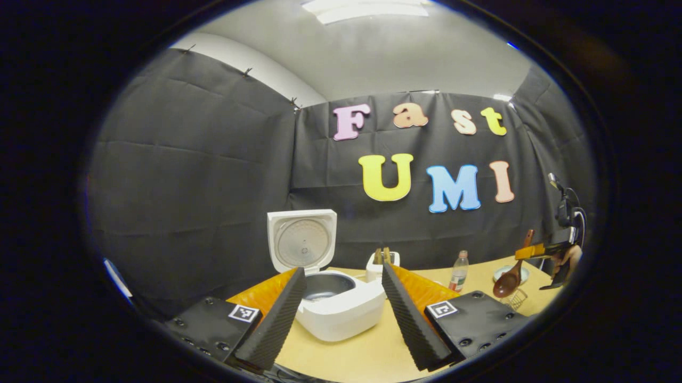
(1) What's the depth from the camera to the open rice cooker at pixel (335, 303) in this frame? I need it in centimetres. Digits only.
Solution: 32.8
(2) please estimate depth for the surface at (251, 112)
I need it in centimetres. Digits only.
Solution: 91.0
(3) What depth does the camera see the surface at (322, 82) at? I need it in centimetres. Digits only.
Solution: 239.7
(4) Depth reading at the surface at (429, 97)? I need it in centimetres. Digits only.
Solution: 98.9
